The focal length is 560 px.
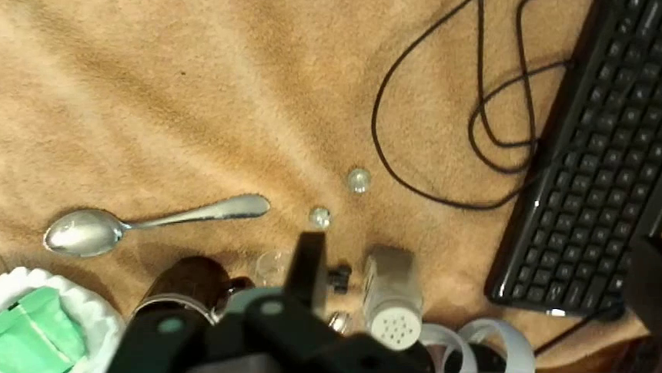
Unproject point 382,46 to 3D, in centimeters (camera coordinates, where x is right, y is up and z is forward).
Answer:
(4.2, 11.3, 45.8)

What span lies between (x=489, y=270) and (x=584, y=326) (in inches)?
4.70

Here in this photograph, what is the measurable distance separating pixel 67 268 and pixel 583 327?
499mm

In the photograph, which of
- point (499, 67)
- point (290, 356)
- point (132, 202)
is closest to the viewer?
point (290, 356)

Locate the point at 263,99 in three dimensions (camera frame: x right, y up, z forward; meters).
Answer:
(-0.056, 0.073, 0.478)

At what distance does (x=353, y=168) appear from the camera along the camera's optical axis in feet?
1.625

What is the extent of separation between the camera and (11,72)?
0.480 meters

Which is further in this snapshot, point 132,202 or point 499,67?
point 132,202

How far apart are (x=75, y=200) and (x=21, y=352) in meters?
0.150

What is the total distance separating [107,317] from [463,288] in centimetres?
32.3

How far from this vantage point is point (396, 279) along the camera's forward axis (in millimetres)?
466

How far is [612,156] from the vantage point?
468 millimetres

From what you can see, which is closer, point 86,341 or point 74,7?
point 74,7

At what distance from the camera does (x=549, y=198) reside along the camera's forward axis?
477mm

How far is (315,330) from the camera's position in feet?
0.340

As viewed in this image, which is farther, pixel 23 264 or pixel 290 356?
pixel 23 264

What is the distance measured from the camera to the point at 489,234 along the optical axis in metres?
0.512

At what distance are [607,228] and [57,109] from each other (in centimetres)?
48.4

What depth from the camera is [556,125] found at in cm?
46.5

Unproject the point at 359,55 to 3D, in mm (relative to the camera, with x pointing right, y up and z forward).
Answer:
(24, 107, 461)

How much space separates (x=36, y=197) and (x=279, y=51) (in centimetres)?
25.5

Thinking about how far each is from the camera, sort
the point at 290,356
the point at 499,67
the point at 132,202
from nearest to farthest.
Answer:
the point at 290,356 → the point at 499,67 → the point at 132,202

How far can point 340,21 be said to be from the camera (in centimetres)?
45.3
